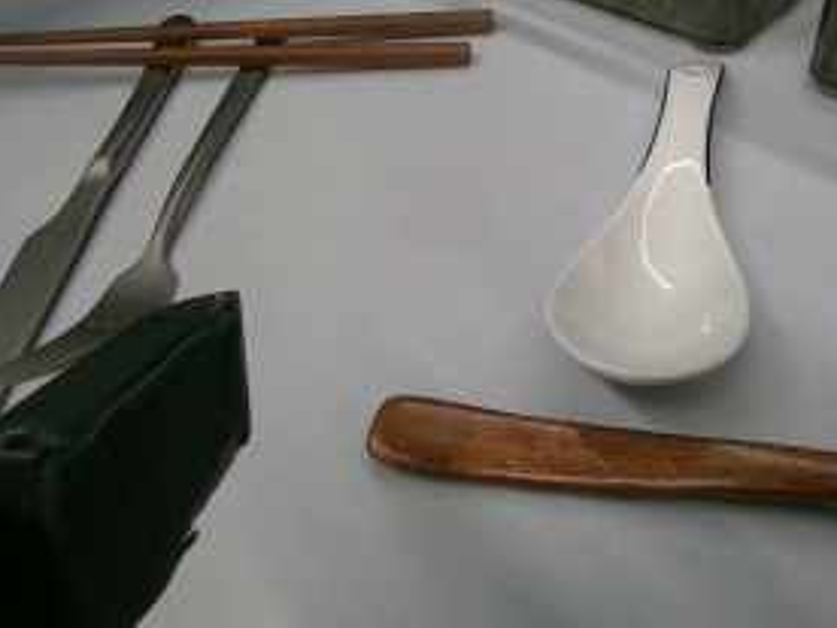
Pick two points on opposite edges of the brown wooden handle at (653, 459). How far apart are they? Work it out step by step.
Physical size ≈ 1.2 cm
Edge pixels: (649, 495), (656, 435)
Size in pixels = sqrt((656 - 649)^2 + (495 - 435)^2) = 60 px
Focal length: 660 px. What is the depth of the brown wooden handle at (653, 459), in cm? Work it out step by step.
Distance from the camera = focal length * physical size / size in pixels = 660 * 1.2 / 60 = 13.2 cm
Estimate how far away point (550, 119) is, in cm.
21.2
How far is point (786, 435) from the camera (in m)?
0.132
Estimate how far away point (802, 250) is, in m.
0.162
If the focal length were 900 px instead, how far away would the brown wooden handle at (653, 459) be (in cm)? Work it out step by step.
Distance from the camera = focal length * physical size / size in pixels = 900 * 1.2 / 60 = 18.0 cm
